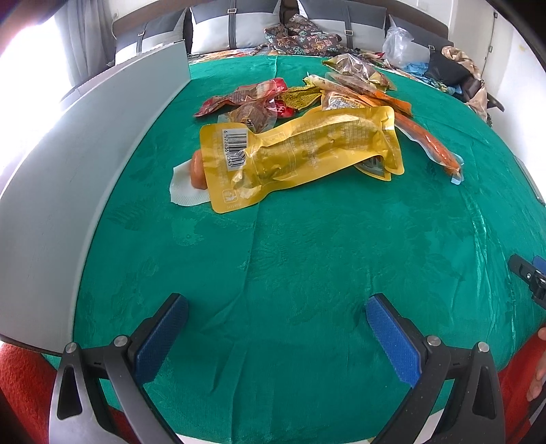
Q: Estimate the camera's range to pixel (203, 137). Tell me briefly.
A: Pixel (203, 137) is at a depth of 137 millimetres.
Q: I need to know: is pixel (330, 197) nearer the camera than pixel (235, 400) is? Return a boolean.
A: False
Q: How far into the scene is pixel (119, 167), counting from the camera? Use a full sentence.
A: The distance between the camera and pixel (119, 167) comes out to 172 millimetres.
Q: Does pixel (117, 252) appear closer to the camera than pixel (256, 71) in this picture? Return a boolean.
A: True
